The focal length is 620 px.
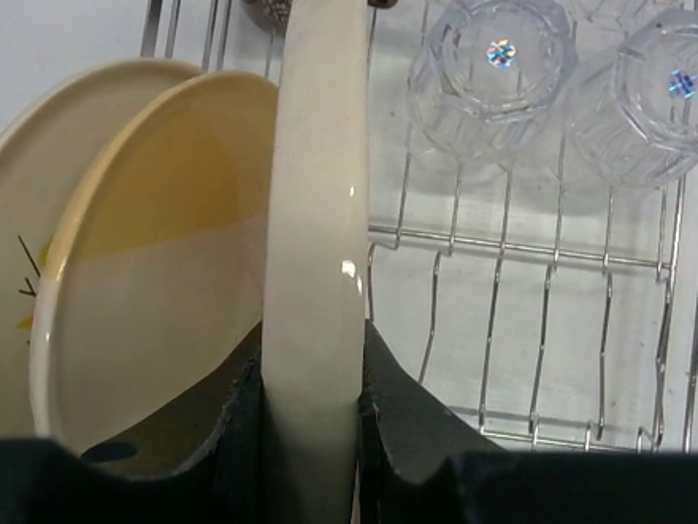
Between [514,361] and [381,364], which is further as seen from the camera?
[514,361]

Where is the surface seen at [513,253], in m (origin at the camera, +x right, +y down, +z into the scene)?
(0.101, -0.005, 0.379)

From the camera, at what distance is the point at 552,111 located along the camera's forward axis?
0.281m

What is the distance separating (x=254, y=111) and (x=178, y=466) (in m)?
0.212

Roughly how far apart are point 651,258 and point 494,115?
0.568 feet

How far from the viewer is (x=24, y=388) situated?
0.655 ft

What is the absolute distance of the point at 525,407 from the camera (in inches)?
14.75

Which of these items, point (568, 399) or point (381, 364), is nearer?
point (381, 364)

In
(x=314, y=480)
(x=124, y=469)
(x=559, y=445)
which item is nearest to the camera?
(x=124, y=469)

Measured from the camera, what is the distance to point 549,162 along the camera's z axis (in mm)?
370

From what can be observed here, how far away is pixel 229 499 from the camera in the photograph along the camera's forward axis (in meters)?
0.085

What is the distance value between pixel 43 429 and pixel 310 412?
0.120m

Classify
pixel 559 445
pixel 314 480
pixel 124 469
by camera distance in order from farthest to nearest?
pixel 559 445
pixel 314 480
pixel 124 469

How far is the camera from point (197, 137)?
0.766 feet

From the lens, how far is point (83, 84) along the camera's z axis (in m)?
0.216

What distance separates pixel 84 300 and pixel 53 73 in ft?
0.831

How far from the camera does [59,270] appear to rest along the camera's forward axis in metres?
0.183

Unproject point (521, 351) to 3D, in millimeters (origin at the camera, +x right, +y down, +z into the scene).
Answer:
(105, 54, 376)

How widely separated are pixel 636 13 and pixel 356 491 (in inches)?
11.16

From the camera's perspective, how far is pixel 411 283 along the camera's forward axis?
14.90 inches

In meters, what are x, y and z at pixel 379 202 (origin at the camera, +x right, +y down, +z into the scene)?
(0.019, -0.037, 0.381)

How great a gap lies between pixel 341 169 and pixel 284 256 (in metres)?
0.018

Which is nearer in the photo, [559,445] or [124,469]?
[124,469]
